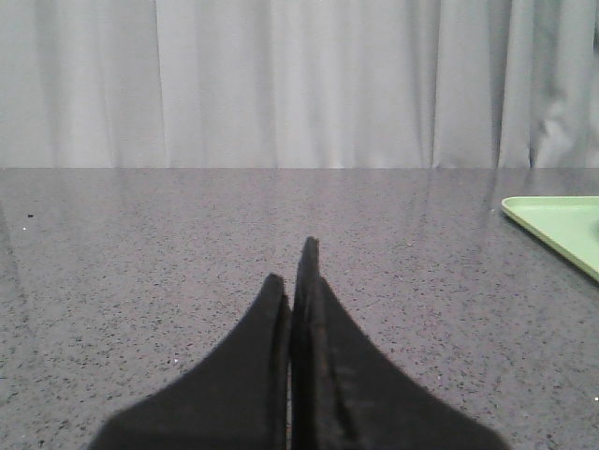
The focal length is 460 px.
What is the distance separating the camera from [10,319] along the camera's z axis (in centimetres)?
32.1

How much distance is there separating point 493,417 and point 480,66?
596mm

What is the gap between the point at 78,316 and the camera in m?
0.32

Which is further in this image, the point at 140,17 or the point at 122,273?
the point at 140,17

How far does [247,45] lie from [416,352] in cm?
55.9

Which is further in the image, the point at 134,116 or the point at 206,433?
the point at 134,116

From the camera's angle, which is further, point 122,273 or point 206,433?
point 122,273

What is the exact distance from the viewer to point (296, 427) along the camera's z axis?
8.2 centimetres

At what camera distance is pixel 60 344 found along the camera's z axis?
0.960ft

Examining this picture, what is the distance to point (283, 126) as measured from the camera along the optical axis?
2.439ft

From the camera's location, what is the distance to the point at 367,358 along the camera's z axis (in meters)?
0.08

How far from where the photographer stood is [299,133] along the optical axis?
747 mm

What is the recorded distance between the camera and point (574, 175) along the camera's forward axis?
2.357ft

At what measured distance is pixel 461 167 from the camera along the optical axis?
75.8 centimetres

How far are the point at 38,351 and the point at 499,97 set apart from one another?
27.46 inches

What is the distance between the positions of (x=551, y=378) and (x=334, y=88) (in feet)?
1.80

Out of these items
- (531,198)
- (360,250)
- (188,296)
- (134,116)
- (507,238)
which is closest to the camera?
(188,296)

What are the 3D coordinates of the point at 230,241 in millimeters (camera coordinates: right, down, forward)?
(-69, 37, 456)

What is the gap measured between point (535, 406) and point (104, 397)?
22.7cm

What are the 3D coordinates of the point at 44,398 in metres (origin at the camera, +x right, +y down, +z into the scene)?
(-0.136, 0.103, 0.246)

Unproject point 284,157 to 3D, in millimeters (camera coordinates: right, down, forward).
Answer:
(-25, -78, 759)

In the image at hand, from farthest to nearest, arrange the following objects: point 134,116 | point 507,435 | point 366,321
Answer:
point 134,116 → point 366,321 → point 507,435

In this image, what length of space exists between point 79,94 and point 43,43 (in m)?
0.09
